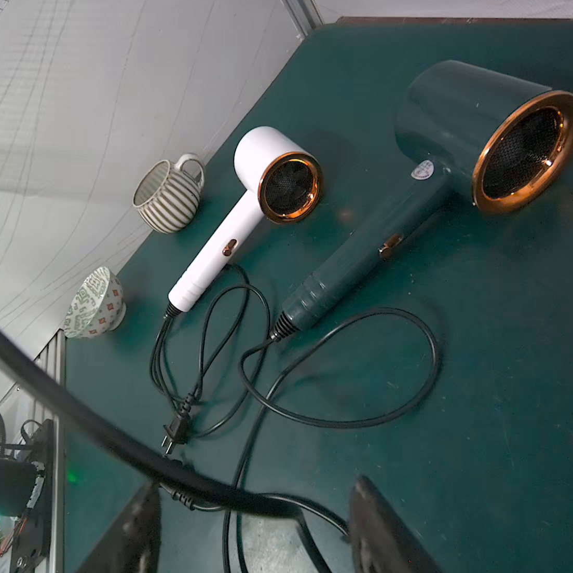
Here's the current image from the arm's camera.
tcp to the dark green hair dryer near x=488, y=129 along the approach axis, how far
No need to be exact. 19 cm
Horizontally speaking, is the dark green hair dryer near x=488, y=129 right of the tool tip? yes
